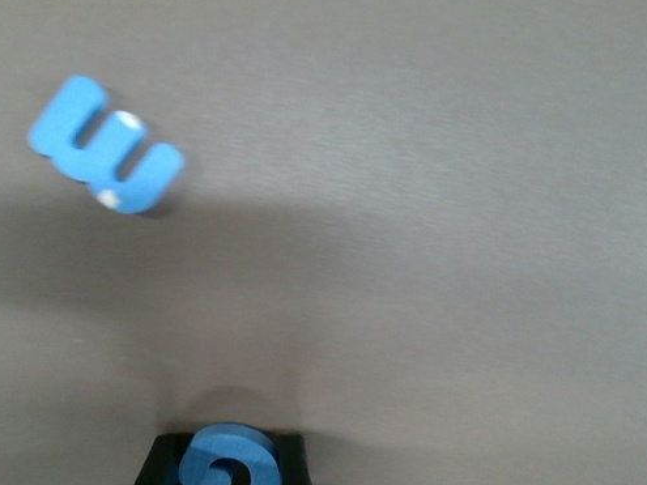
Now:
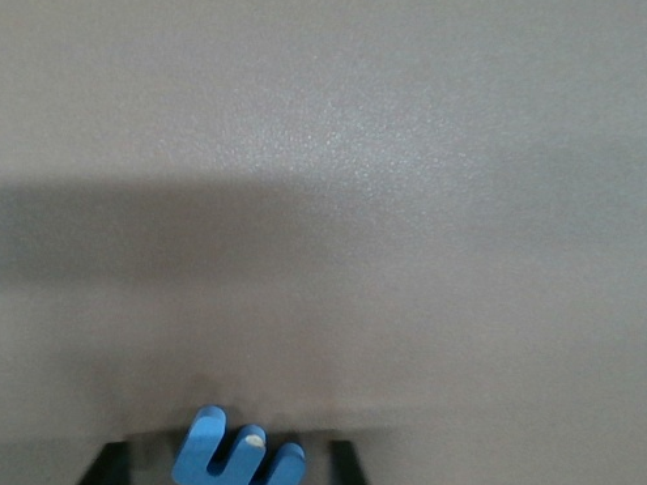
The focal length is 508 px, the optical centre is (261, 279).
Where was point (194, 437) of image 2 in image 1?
[63, 97]
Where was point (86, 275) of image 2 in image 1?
out of view
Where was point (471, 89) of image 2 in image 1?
out of view
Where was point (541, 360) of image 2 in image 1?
[455, 113]
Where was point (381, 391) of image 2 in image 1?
[278, 107]
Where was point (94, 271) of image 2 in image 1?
out of view
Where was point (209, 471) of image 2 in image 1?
[74, 145]
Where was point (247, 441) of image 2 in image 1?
[121, 116]
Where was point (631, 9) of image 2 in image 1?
out of view
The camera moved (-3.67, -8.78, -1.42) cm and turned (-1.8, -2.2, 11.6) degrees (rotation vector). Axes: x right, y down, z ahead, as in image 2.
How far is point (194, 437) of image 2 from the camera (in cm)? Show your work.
Same point in image 1: (63, 97)
Lens distortion: small
Without the rotation = (63, 97) rotated by (1.8, 2.2, -11.6) degrees = (49, 123)
Disparity in y = 123 - 437 = -314 px
Pixels from centre = 123 - 279 = -156 px
Depth = (focal length * move down - pixels from centre * move ahead) / disparity = (508 * (-8.78) - (-156) * (-1.42)) / (-314) = (-4460.24 - 221.52) / (-314) = -4681.76 / (-314) = 14.9 cm
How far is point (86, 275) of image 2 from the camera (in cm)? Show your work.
Same point in image 1: out of view, so can't triangulate
Estimated depth ~ 14.6 cm
